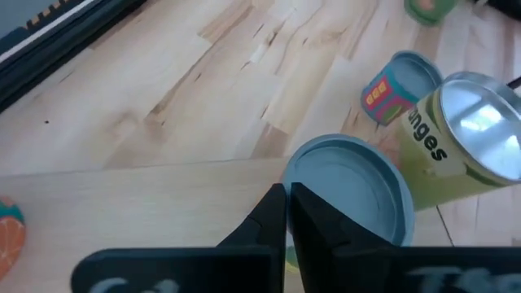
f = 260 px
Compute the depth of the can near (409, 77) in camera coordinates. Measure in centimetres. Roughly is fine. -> 28 centimeters, roughly.
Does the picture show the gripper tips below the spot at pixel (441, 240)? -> No.
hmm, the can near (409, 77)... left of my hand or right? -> Easy: right.
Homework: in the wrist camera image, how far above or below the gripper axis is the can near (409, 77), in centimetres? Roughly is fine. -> Around 3 centimeters up, I think.
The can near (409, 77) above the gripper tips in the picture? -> Yes.
